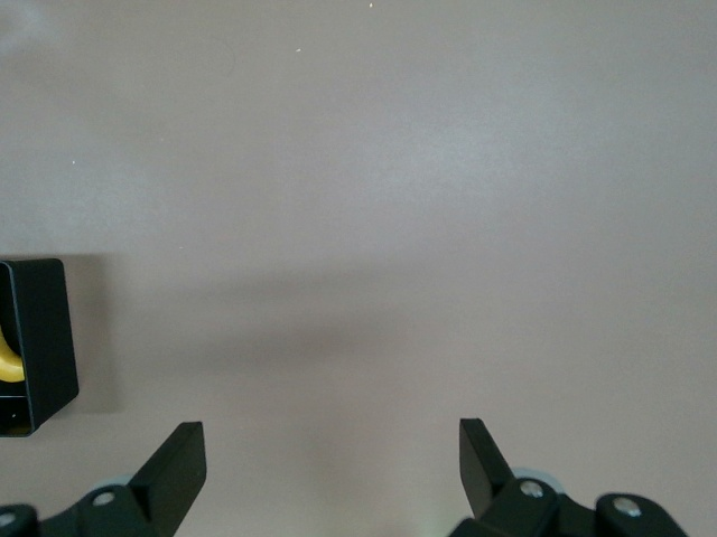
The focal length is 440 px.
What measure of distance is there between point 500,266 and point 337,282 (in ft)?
0.76

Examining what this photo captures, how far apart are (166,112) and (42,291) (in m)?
0.31

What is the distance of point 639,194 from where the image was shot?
586mm

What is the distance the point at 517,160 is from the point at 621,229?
17.4cm

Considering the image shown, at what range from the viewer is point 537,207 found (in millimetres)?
597

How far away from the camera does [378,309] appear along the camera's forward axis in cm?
63.1

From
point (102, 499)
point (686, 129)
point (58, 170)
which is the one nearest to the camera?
point (102, 499)

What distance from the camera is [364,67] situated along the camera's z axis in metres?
0.58

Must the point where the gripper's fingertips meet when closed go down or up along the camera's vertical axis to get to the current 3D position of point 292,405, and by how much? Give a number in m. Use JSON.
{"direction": "down", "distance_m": 0.147}

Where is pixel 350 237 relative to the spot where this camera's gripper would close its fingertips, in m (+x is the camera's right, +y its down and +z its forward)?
(-0.005, -0.106, 0.454)

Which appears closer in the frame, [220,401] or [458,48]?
[458,48]

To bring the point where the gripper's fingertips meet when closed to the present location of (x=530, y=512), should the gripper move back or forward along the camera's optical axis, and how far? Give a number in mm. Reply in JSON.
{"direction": "back", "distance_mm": 68}

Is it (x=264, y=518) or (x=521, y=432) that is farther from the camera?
(x=264, y=518)

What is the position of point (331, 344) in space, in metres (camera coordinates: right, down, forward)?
(-0.045, 0.109, 0.643)

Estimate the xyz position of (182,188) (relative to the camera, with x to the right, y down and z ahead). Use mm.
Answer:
(-258, -118, 622)

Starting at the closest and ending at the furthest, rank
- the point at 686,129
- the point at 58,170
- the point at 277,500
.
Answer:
the point at 686,129
the point at 58,170
the point at 277,500

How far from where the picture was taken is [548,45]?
1.856 ft

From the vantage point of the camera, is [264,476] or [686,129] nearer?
[686,129]

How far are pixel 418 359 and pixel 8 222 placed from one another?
64.7cm

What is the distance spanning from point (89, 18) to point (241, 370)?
21.34 inches

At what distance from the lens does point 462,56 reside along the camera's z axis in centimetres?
57.4

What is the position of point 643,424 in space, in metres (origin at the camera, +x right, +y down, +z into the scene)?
(0.416, 0.228, 0.633)

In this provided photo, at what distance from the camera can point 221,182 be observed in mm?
617

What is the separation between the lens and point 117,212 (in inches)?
24.89

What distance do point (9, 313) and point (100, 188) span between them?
24.6 cm

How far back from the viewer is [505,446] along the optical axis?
651mm

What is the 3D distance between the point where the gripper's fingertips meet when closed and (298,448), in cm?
55.9
